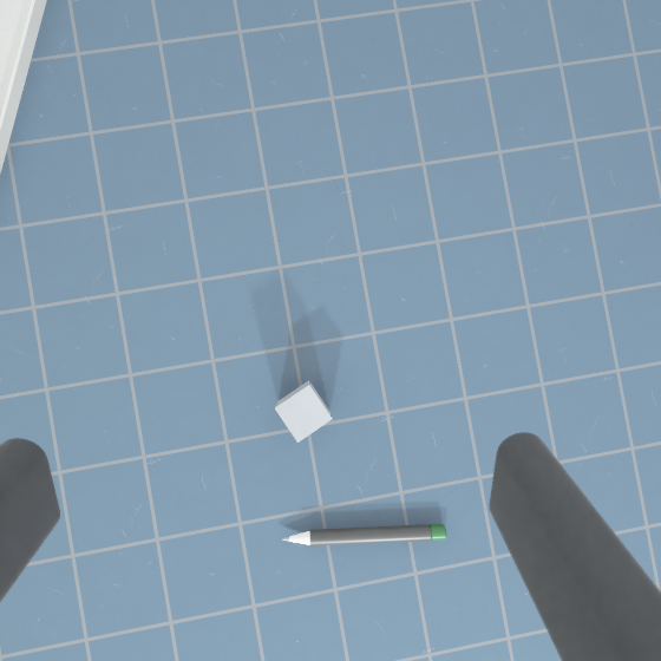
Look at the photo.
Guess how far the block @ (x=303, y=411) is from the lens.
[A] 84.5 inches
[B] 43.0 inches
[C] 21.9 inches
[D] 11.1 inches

D

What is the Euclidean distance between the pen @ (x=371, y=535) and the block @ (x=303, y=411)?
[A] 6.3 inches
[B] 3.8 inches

B

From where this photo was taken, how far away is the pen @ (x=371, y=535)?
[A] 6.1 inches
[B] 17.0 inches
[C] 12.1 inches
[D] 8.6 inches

C

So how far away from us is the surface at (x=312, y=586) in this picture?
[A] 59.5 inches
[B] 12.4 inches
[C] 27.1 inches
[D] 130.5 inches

B

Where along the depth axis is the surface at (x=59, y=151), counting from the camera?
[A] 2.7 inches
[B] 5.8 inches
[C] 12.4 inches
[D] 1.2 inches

C

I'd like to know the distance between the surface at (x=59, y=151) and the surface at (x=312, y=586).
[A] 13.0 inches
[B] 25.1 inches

A

